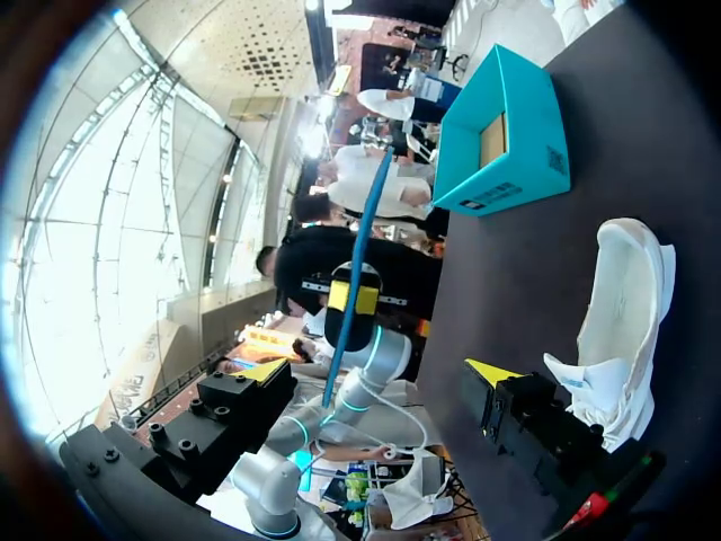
<question>How far does the spot at pixel [265, 383] lie from the point of view of this shot?</question>
<answer>0.083 meters</answer>
<question>Compute the depth of the spot at pixel [448, 377] in camera coordinates.</question>
<answer>0.637 meters</answer>
<question>From where this photo was taken, how far away is the spot at pixel [482, 143]?</question>
<answer>0.592 meters</answer>
